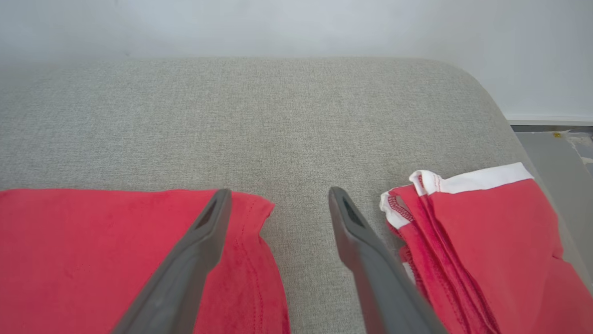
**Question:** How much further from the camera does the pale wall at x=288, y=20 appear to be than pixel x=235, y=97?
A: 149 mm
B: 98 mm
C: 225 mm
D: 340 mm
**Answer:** A

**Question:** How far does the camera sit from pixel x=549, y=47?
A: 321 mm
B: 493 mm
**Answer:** B

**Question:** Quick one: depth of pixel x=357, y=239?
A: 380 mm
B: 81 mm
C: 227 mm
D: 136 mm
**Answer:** B

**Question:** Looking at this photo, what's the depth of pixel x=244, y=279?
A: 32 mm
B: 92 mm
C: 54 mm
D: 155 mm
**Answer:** D

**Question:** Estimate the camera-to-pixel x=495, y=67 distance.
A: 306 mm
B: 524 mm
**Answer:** B

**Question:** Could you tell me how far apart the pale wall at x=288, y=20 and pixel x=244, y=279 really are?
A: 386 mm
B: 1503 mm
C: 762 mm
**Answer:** A

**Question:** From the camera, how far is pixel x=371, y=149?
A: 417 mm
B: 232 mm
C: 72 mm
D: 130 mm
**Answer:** B

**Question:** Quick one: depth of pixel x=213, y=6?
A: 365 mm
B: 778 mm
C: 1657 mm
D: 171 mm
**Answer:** A

